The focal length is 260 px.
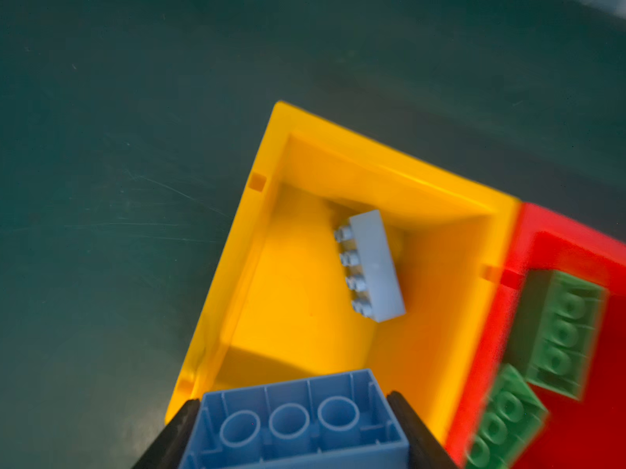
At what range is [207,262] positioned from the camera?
18.5cm

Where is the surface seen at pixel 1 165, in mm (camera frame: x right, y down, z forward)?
(-222, -47, 167)

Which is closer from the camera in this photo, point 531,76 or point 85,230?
point 85,230

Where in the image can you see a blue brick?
(297, 426)

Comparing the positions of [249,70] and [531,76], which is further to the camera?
[531,76]

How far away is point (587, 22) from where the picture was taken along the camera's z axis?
24.6 centimetres

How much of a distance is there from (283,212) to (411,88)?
0.135m

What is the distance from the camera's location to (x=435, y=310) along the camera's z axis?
14.5 cm

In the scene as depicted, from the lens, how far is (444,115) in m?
0.223

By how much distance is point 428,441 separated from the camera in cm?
5.9

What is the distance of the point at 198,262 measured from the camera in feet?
0.605

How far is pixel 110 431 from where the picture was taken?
0.544 feet

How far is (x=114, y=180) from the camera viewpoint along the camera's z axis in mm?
179

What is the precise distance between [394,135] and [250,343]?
183 mm

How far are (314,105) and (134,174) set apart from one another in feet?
0.466

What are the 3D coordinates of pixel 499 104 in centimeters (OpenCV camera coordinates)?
(14.4, -9.4, 23.0)

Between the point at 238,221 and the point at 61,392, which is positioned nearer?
the point at 238,221

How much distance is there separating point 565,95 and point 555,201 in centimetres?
7.9
